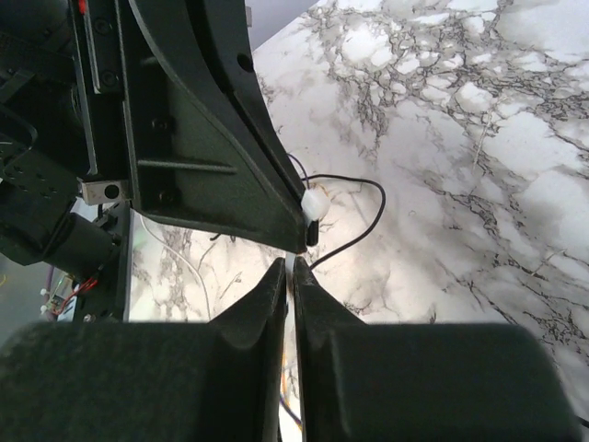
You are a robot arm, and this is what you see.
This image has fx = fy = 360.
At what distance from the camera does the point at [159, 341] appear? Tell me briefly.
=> The point at [159, 341] lies at roughly 3 cm from the camera.
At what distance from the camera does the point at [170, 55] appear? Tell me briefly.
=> The point at [170, 55] lies at roughly 12 cm from the camera.
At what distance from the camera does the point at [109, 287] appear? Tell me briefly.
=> The point at [109, 287] lies at roughly 39 cm from the camera.
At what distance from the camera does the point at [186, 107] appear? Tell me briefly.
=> The point at [186, 107] lies at roughly 13 cm from the camera.
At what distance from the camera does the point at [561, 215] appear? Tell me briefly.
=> The point at [561, 215] lies at roughly 20 cm from the camera.
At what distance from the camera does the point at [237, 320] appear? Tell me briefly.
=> The point at [237, 320] lies at roughly 8 cm from the camera.
